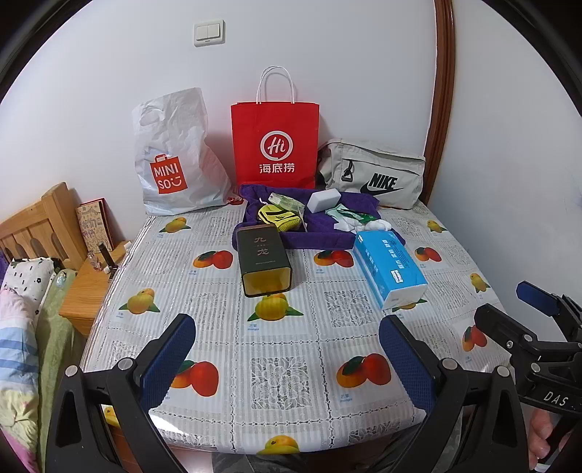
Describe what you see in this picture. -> A table with a fruit-patterned cloth stands against a white wall, holding several bags, a blue box, a dark box and a purple cloth with small items on it, with black gripper parts in the foreground and part of a bed at the left.
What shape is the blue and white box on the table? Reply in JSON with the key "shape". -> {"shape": "rectangular box"}
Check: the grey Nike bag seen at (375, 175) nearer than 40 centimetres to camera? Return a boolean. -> false
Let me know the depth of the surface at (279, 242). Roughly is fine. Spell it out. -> thirty-nine centimetres
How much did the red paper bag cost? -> Can't tell from the photo.
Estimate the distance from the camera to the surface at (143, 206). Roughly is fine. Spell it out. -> seventy centimetres
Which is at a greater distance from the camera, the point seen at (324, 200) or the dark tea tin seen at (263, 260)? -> the point seen at (324, 200)
